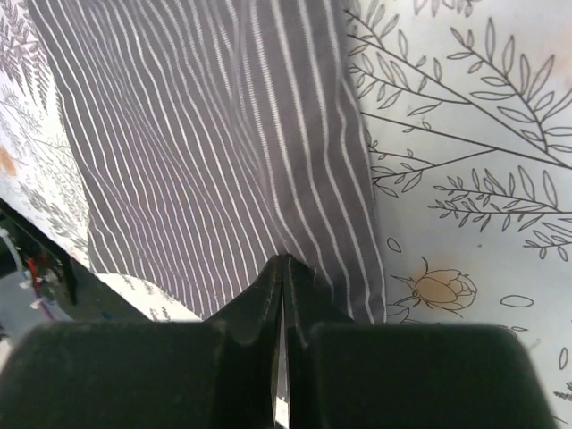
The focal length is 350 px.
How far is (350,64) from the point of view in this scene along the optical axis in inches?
4.10

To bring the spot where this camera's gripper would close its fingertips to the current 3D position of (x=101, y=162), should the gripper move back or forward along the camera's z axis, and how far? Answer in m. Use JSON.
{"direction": "forward", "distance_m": 0.059}

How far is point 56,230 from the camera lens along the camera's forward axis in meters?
0.304

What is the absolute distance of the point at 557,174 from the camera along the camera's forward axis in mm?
87

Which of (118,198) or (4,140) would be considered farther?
(4,140)

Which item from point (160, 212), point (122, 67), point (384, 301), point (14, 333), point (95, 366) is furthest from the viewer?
point (14, 333)

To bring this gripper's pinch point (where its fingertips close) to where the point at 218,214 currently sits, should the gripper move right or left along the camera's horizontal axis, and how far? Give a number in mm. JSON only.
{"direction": "left", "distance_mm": 31}

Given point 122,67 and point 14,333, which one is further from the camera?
point 14,333

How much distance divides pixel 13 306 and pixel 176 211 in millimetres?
567

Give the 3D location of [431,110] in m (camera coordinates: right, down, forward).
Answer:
(0.040, -0.030, 0.097)

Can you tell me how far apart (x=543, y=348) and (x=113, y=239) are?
23.4 centimetres

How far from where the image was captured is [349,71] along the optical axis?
0.105 m

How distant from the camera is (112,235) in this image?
0.233 metres

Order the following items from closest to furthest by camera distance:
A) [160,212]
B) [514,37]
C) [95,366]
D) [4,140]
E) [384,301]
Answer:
[95,366] → [514,37] → [384,301] → [160,212] → [4,140]

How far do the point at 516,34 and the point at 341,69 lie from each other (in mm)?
44

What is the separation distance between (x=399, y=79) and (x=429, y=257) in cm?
5.7

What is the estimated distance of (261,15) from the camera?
0.103 metres

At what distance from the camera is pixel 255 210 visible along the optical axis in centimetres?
15.2

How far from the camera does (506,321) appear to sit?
0.360ft

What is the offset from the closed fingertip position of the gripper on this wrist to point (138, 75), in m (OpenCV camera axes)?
(-0.065, -0.084, 0.008)

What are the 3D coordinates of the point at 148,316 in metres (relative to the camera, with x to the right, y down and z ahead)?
(-0.105, 0.075, 0.267)

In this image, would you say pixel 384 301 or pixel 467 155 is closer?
pixel 467 155

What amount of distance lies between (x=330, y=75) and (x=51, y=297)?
434 millimetres

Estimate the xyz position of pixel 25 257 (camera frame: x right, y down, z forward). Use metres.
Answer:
(-0.272, 0.041, 0.362)

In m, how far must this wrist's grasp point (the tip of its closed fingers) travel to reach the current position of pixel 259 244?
0.017

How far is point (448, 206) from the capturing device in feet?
0.345

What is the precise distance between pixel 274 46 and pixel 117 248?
0.189m
